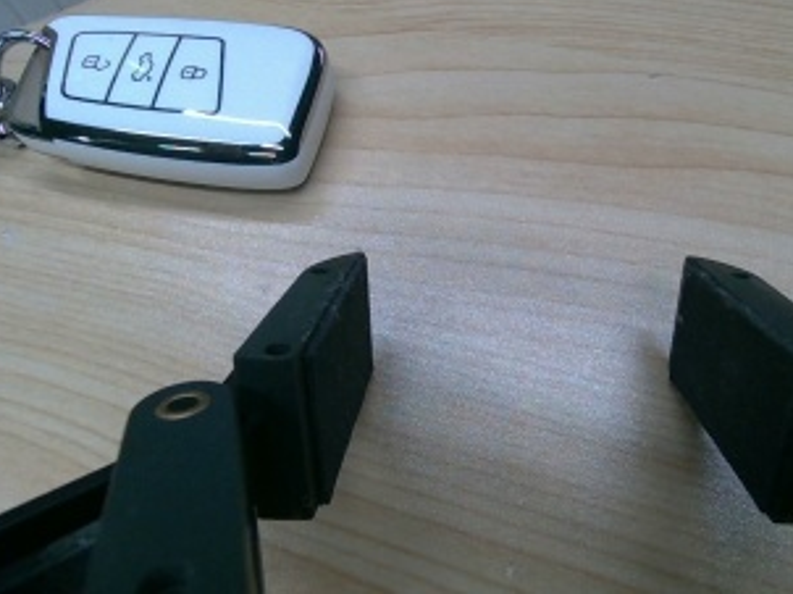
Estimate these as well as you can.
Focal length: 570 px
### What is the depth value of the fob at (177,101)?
Close to 11.7 cm.

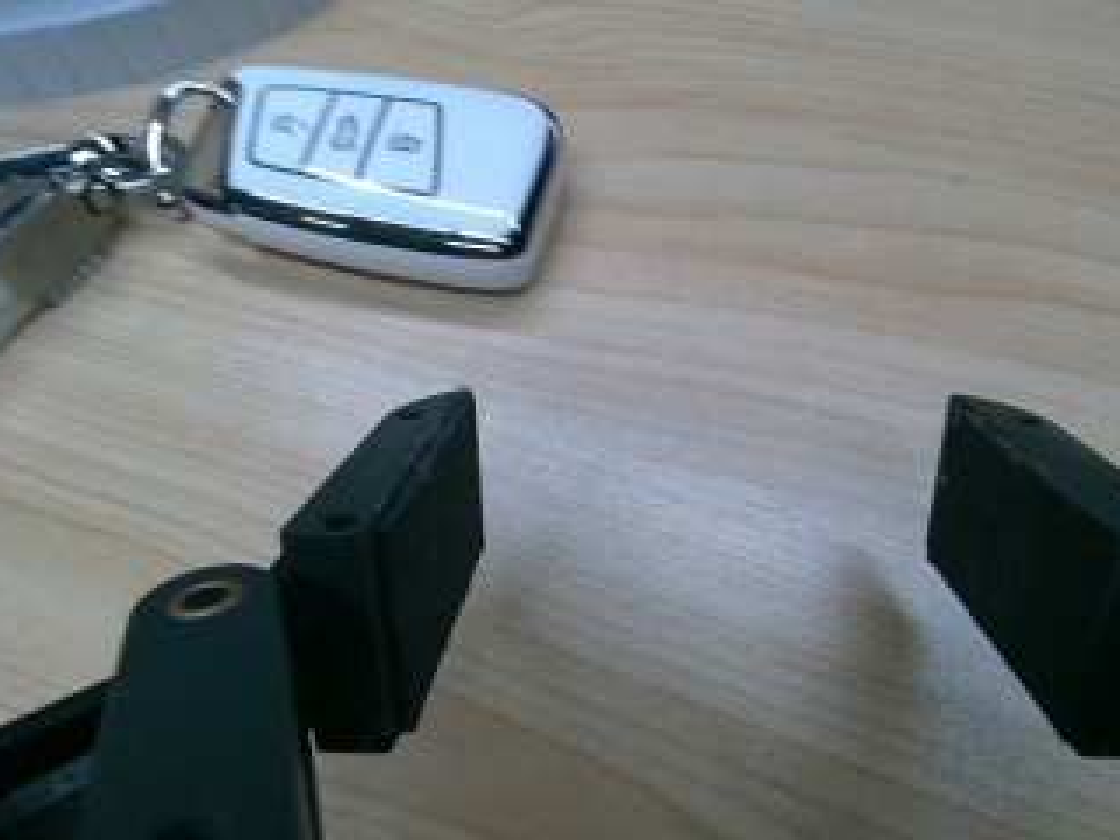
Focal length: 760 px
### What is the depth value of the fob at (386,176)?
Close to 13.0 cm.

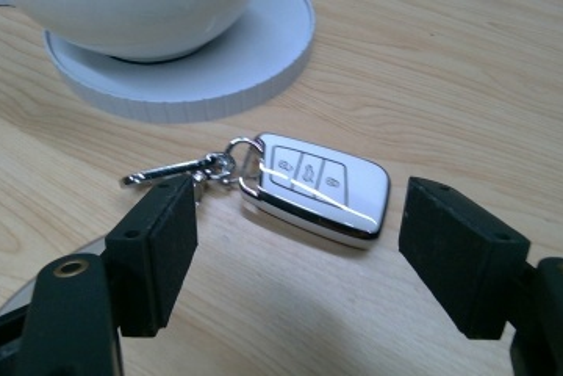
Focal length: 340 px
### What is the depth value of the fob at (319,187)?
Close to 14.6 cm.

